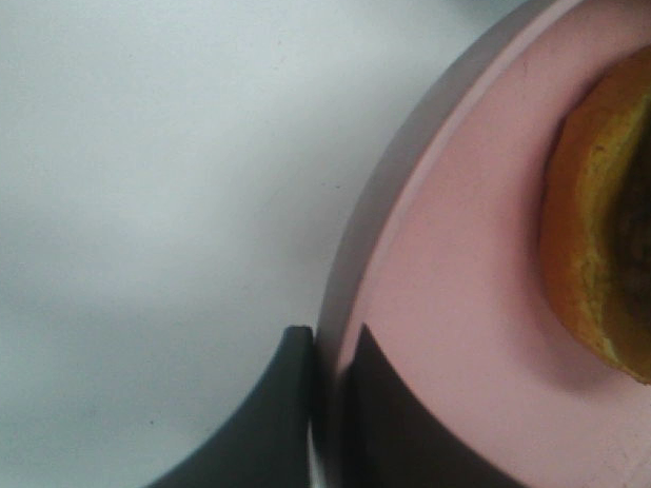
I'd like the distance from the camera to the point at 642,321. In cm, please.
Depth: 12.5 cm.
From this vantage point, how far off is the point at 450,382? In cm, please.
About 12.8 cm from the camera.
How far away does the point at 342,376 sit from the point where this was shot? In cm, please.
Around 9.6 cm.
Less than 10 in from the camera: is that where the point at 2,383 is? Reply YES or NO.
YES
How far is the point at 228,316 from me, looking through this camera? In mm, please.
Around 216 mm.
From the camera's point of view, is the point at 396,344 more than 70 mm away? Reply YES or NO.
YES
